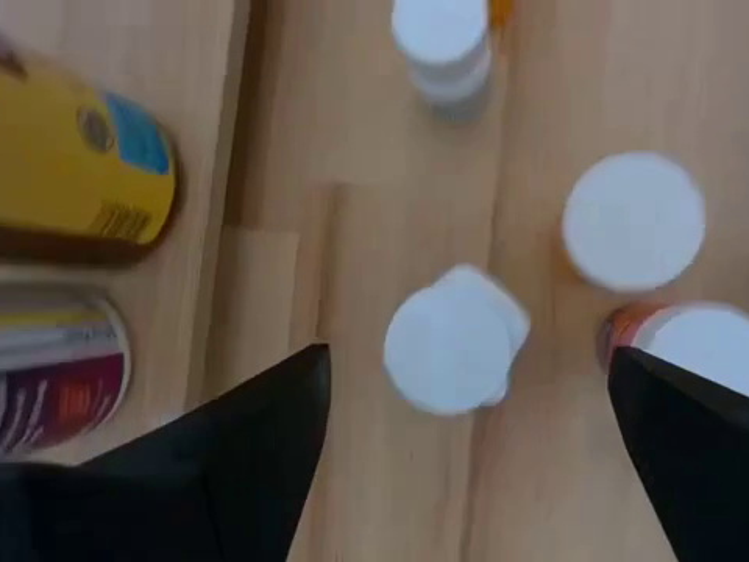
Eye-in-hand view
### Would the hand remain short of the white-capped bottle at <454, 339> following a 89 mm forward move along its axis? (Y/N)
N

